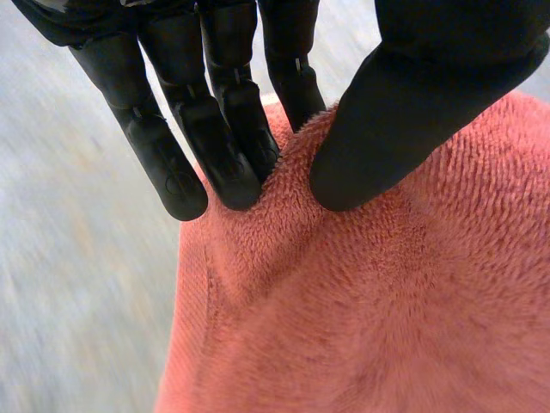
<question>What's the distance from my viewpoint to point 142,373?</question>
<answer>462 millimetres</answer>
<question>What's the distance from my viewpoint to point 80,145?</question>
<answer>600 millimetres</answer>
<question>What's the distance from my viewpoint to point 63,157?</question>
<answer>590 millimetres</answer>
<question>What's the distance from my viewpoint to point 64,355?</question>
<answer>469 millimetres</answer>
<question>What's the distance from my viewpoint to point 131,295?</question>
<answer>502 millimetres</answer>
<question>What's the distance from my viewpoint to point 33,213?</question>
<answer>548 millimetres</answer>
